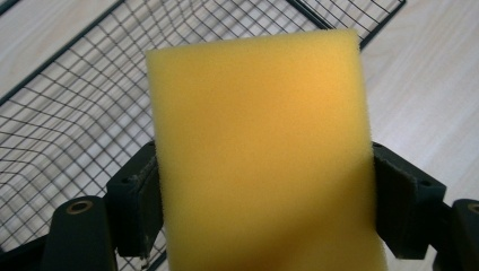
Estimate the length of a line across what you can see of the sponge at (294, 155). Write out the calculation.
True size ~ 6.4 cm
Edge pixels: (161, 170), (371, 147)
Size in pixels = sqrt((371 - 161)**2 + (170 - 147)**2) = 211 px
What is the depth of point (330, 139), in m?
0.070
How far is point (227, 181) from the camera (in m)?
0.070
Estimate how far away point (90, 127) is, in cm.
23.1
